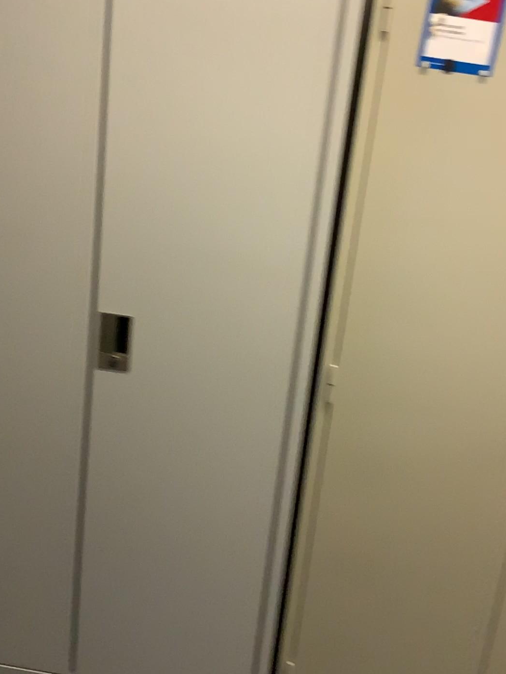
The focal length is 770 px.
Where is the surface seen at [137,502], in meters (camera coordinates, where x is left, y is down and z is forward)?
(0.27, 0.39, 1.86)

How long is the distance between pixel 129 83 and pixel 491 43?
2.38 feet

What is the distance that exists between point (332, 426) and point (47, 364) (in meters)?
0.67

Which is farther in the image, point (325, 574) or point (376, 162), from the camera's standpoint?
point (325, 574)

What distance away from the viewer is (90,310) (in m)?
1.72

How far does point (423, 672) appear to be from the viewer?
6.39 feet

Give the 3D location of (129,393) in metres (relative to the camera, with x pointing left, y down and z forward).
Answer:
(0.28, 0.13, 1.77)

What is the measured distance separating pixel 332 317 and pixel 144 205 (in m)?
0.47

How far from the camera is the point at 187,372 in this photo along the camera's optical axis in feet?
5.69

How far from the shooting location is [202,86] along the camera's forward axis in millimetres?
1532

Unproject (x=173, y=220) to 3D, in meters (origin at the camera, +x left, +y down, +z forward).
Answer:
(0.17, -0.25, 1.63)

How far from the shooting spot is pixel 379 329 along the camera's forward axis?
1.68 metres

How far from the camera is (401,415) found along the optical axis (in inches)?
68.3

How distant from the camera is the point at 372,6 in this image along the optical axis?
56.9 inches

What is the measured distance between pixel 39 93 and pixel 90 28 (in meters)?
0.17

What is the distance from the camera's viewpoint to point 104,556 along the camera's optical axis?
6.30 ft

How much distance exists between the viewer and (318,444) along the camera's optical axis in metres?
1.77

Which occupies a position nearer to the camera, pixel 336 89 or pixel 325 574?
pixel 336 89

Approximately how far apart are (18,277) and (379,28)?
94 centimetres

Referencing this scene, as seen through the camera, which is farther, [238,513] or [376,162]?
[238,513]

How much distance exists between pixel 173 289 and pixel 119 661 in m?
1.00
